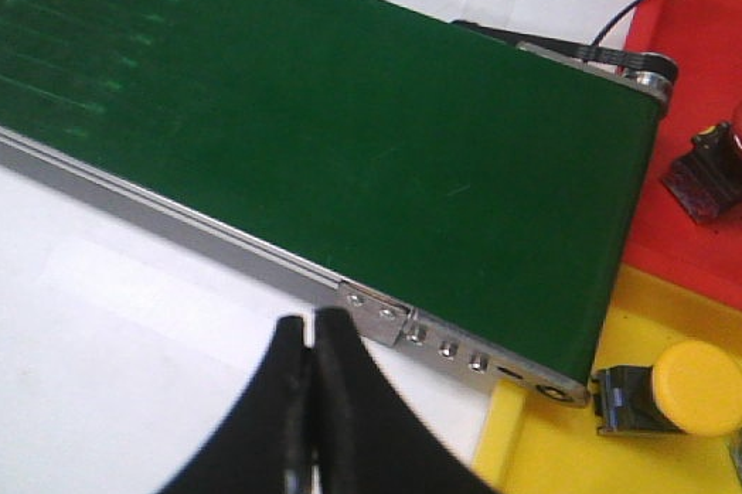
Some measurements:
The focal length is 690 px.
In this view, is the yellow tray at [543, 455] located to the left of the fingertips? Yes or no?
No.

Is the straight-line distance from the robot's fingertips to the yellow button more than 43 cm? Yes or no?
No.

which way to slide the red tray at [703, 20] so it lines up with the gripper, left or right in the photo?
left

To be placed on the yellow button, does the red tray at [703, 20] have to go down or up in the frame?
down

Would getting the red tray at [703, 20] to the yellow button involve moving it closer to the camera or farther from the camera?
closer

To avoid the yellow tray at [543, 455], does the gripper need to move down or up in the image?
up

